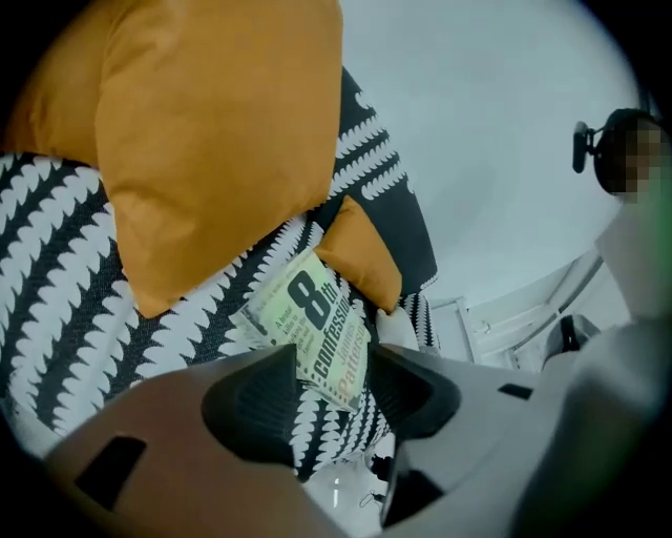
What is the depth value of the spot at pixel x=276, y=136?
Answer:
Approx. 12.9 centimeters
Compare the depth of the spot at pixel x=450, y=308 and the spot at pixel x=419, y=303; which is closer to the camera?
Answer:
The spot at pixel x=419, y=303
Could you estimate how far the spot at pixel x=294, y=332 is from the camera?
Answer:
Approx. 18.4 centimeters
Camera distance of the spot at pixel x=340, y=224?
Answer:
Approx. 36.1 centimeters
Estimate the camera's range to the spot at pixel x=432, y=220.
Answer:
Approx. 52.4 centimeters
